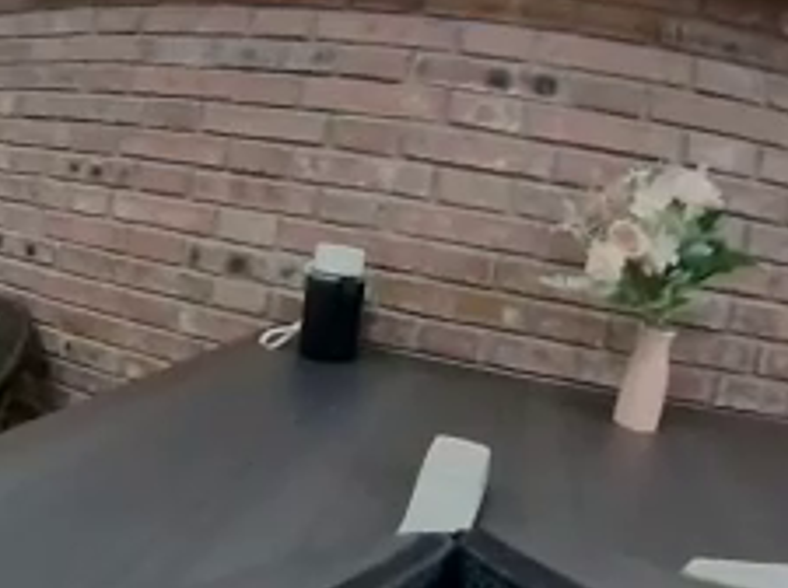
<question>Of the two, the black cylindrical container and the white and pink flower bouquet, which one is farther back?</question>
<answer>The black cylindrical container.</answer>
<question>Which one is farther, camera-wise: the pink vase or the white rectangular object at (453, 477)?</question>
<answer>The pink vase.</answer>
